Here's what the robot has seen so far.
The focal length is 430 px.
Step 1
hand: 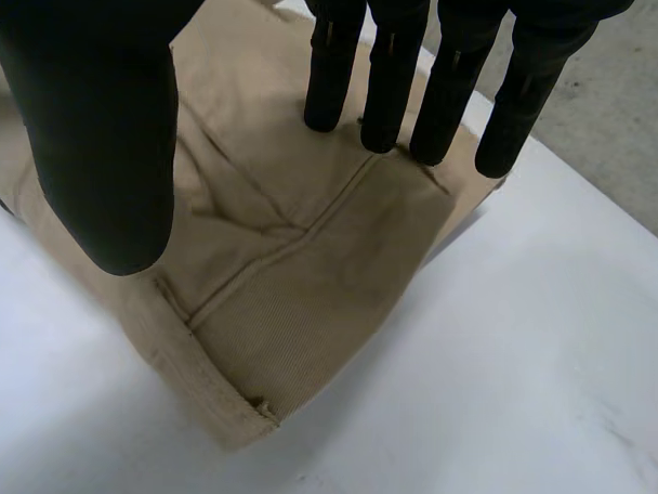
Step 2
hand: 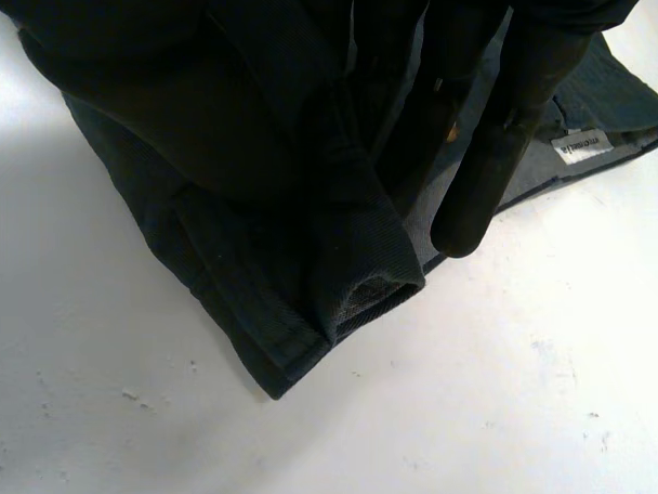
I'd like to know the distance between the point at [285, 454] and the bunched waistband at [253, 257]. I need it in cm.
5.9 cm
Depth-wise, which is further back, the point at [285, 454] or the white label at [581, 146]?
the white label at [581, 146]
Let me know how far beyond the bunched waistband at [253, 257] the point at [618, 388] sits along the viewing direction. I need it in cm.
11.2 cm
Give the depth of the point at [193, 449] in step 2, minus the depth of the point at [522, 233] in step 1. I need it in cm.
-25.0 cm
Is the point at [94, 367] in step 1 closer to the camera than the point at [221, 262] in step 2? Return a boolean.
false
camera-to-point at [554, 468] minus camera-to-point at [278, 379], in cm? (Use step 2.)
6.6 cm
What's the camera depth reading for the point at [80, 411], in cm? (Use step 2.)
9.8 cm
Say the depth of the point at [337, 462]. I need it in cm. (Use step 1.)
16.3 cm
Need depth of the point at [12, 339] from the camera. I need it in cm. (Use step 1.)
14.2 cm
